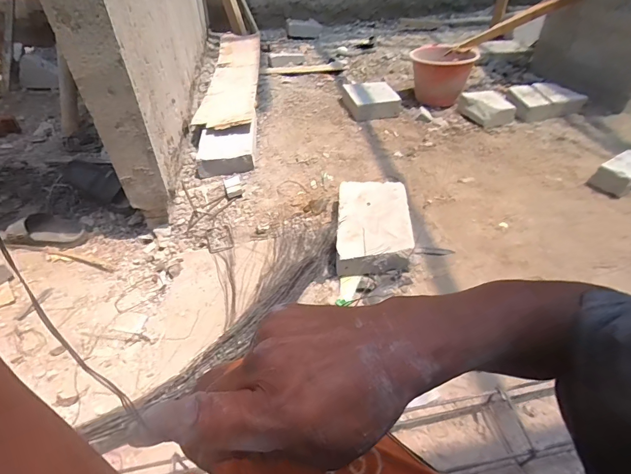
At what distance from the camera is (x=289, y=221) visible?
3.772ft

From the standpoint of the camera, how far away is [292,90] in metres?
1.751

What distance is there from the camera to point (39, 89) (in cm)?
178.9

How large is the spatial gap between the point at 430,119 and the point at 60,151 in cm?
143.3

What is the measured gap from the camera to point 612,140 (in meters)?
1.363

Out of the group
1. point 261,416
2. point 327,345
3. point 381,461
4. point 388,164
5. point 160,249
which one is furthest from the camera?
point 388,164

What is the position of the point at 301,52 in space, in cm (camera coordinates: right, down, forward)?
(-7.8, -102.0, 208.7)

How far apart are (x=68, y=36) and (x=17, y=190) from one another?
698mm

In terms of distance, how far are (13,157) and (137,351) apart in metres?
0.993

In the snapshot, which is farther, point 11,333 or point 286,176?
point 286,176

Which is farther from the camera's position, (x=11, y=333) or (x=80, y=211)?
(x=80, y=211)

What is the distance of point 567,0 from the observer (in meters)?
1.600

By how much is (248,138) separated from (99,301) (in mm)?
745

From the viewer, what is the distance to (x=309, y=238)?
1.084 m

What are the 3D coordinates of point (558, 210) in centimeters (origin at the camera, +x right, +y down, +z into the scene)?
(71.9, -7.8, 111.3)

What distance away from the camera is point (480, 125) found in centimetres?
148.7

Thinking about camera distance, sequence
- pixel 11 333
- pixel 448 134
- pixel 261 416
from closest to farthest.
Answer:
pixel 261 416
pixel 11 333
pixel 448 134

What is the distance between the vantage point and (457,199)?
1.172 meters

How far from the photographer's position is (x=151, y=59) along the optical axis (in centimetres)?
101.8

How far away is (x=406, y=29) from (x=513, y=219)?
1.872 meters

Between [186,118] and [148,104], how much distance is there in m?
0.464

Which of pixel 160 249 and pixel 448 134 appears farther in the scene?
pixel 448 134

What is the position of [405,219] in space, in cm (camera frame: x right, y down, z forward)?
(24.6, -4.9, 102.5)
